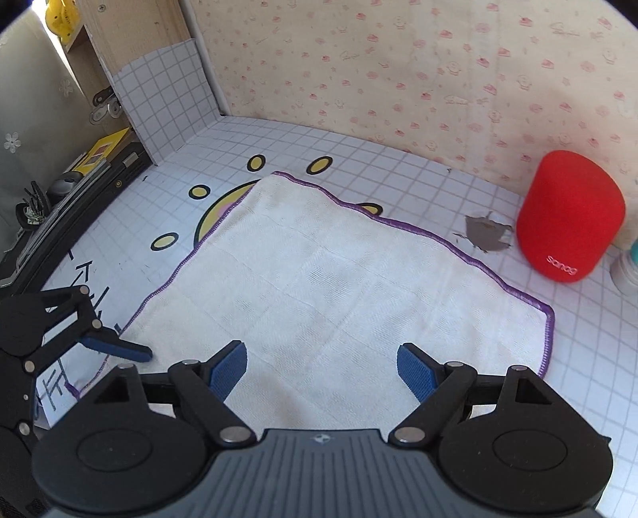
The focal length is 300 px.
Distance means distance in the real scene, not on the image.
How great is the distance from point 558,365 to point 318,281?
0.18 metres

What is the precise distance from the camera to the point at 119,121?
0.40m

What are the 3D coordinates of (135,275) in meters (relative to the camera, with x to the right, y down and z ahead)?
(-0.179, -0.002, 0.247)

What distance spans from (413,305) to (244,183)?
0.21 m

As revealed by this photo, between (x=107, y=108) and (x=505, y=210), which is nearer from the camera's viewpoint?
(x=505, y=210)

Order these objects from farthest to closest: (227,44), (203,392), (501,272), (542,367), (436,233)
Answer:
1. (227,44)
2. (436,233)
3. (501,272)
4. (542,367)
5. (203,392)

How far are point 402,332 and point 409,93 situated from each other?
0.698 ft

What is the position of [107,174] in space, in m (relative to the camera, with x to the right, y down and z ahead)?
(-0.302, -0.144, 0.321)

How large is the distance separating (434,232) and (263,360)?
0.518 feet

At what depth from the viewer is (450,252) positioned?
20.8 cm

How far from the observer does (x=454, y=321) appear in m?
0.18

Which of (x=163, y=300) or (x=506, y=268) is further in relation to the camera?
(x=163, y=300)

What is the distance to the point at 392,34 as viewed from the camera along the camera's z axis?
183 mm

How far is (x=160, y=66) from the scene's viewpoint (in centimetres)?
28.2

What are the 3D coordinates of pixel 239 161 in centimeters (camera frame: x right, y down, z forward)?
(-9.5, -13.4, 31.9)

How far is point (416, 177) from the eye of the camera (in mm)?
260

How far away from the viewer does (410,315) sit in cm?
18.6

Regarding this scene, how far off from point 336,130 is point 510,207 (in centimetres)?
21.3

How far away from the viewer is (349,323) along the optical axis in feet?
0.62

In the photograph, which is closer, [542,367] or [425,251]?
[542,367]

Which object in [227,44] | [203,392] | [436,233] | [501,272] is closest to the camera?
[203,392]

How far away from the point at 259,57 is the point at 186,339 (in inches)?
12.53

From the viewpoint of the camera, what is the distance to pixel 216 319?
0.21 meters
